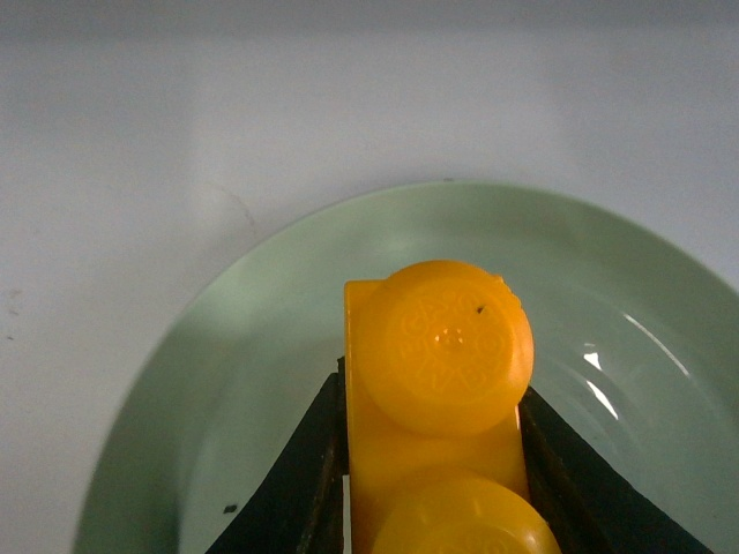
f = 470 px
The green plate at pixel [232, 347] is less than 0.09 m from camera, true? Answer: Nope
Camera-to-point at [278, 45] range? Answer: 0.182 m
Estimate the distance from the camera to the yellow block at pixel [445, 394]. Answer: 0.070 m
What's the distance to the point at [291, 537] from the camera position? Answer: 0.063 m
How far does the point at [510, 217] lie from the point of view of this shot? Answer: 0.139 m
